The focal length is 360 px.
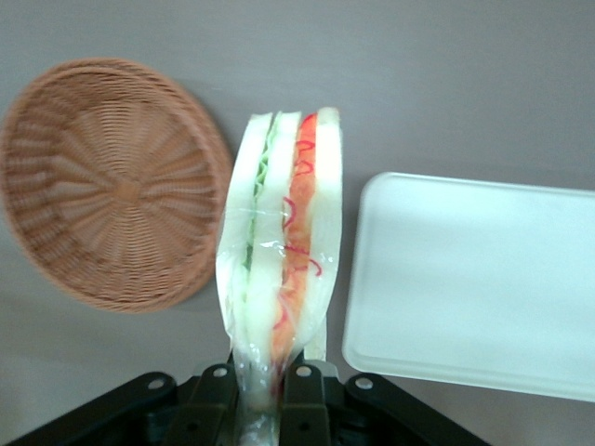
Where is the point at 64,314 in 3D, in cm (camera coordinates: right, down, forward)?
(-33.9, 12.5, 51.5)

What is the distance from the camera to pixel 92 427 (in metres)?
0.090

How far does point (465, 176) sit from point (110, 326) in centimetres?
51.5

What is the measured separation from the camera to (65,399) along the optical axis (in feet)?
1.798

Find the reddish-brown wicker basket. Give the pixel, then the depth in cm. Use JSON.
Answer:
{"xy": [110, 182], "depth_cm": 45.0}

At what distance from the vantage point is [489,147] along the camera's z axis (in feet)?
1.349

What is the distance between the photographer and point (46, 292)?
1.671 ft

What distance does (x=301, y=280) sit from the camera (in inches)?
5.29

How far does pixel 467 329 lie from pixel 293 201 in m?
0.404

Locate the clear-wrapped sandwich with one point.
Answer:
(283, 243)

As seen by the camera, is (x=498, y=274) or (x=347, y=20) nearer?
(x=347, y=20)

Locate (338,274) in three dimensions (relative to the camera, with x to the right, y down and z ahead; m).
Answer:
(0.050, 0.060, 0.464)

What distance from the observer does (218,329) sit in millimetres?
496

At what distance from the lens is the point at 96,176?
451 mm

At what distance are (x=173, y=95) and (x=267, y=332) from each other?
32.8 centimetres

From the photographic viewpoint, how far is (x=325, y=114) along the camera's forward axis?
179 mm

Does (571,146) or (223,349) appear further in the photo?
(223,349)

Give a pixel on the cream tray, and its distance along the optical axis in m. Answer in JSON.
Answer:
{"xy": [474, 284], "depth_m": 0.446}

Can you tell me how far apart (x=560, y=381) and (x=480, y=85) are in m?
0.388

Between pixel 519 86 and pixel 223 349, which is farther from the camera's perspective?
pixel 223 349
